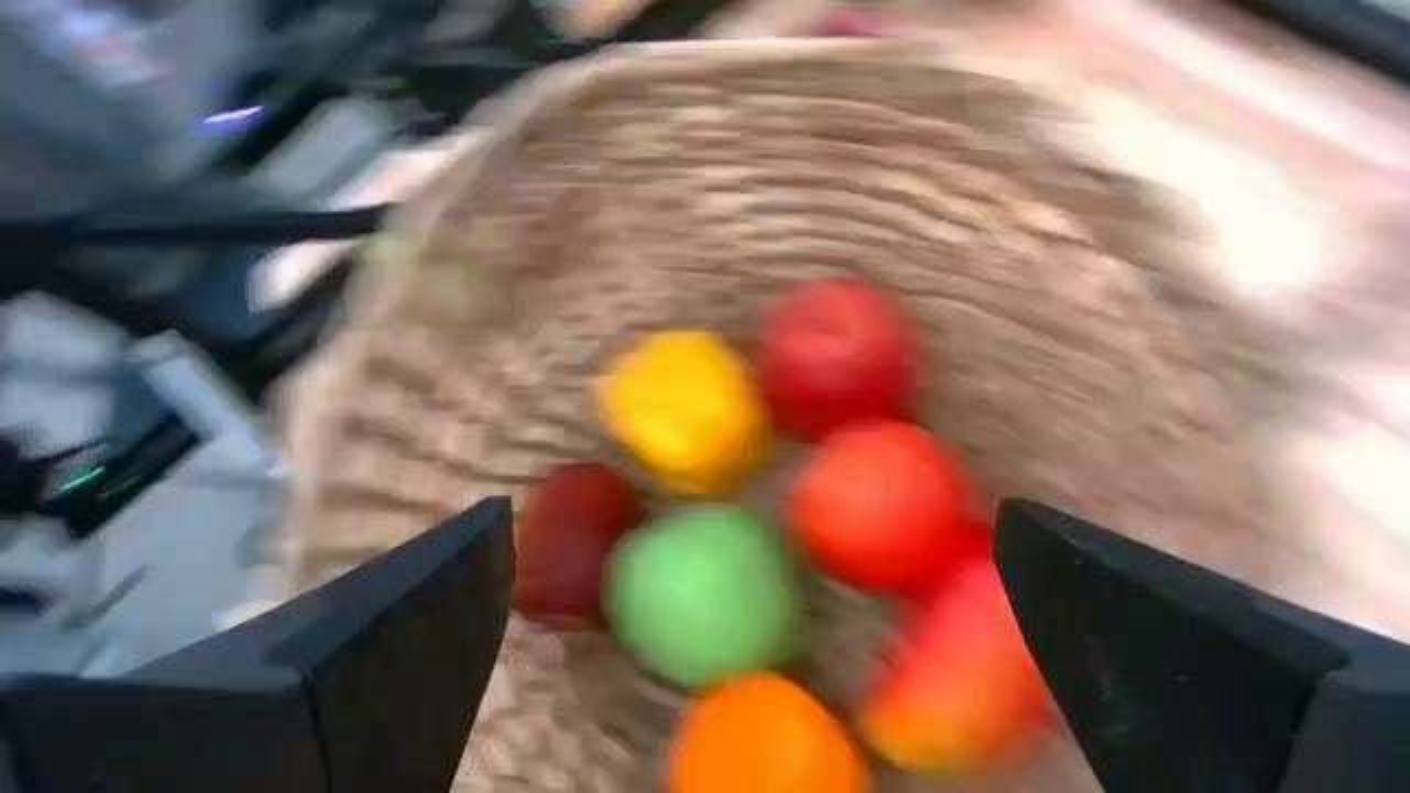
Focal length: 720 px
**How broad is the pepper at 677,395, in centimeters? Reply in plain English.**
The width across the pepper at 677,395 works out to 8.3 cm.

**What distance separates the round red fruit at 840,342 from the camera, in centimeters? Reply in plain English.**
Seen from the camera, the round red fruit at 840,342 lies at a depth of 31.2 cm.

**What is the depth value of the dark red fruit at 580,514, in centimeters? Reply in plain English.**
The camera sees the dark red fruit at 580,514 at a depth of 34.8 cm.

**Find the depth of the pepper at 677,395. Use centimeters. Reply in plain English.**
The depth of the pepper at 677,395 is 33.4 cm.

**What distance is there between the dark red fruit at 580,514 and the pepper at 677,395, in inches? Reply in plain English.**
A string stretched from the dark red fruit at 580,514 to the pepper at 677,395 would measure 3.0 in.

